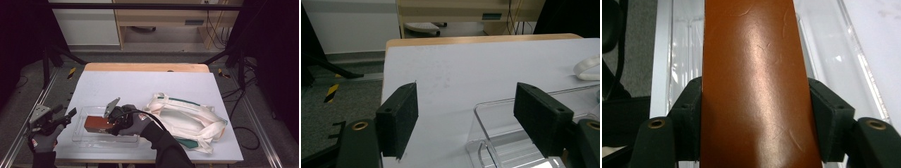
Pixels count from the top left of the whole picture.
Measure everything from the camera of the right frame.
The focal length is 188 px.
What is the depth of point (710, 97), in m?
0.09
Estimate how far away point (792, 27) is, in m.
0.10
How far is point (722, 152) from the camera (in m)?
0.08
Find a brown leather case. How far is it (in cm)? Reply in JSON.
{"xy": [753, 74], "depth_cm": 8.9}
